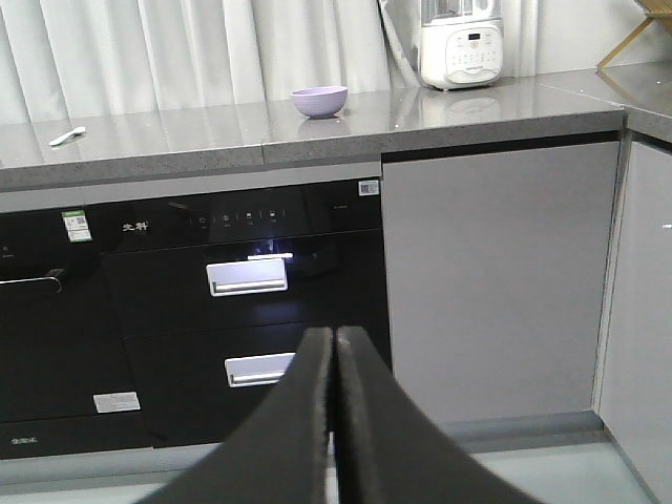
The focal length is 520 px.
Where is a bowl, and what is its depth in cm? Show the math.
Location: (316, 102)
Edge pixels: (295, 104), (344, 100)
Apparent size = √((344 - 295)² + (104 - 100)²) = 49 px
Physical size ≈ 11.1 cm
Depth = focal length × physical size / apparent size = 520 × 11.1 / 49 = 117.8 cm
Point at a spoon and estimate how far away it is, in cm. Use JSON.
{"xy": [80, 130], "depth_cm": 136.2}
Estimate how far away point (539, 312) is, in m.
1.16
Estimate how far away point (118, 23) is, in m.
1.48
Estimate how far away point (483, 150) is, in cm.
101.5
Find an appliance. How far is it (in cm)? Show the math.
Location: (463, 30)
Edge pixels: (421, 45), (502, 45)
Apparent size = 502 - 421 = 81 px
Physical size ≈ 21.5 cm
Depth = focal length × physical size / apparent size = 520 × 21.5 / 81 = 138.0 cm
